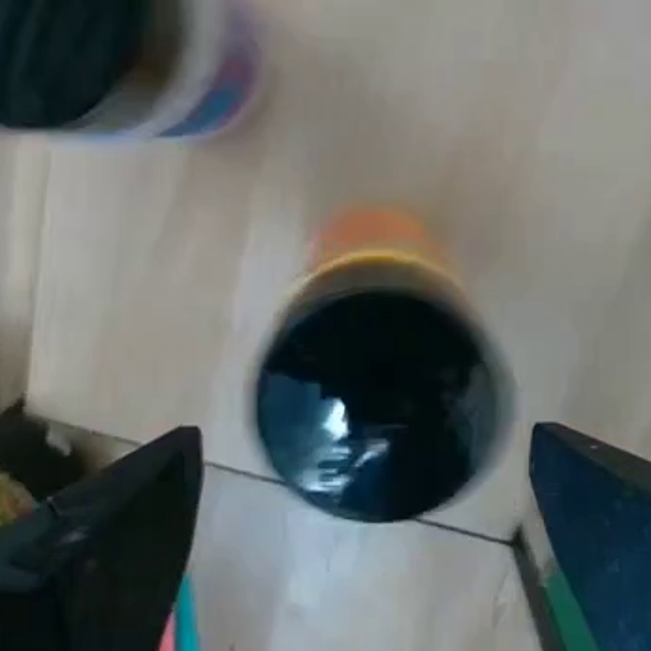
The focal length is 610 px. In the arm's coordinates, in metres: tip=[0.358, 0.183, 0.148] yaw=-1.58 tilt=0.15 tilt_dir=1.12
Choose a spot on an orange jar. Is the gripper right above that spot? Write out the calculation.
Orange jar: at (379, 403)
Going straight down, the gripper lands at: (364, 441)
Error right in the picture ≈ 0.003 m
Error up in the picture ≈ 0.007 m
Picture right, in the arm's axes = (cos(yaw), sin(yaw)) = (cos(-1.58), sin(-1.58)) = (-0.009, -1.000)
Picture up, in the arm's axes = (-sin(yaw), cos(yaw)) = (1.000, -0.009)
Move = error right × picture right + error up × picture up = 0.003 × (-0.009, -1.000) + 0.007 × (1.000, -0.009) = (0.007, -0.003) m
Goal = tip + move = (0.358, 0.183) + (0.007, -0.003) = (0.365, 0.180) m
Length of the move = √(0.007² + (-0.003)²) = 0.008 m
Lined up (within 0.02 m)? 0.008 < 0.02, so yes
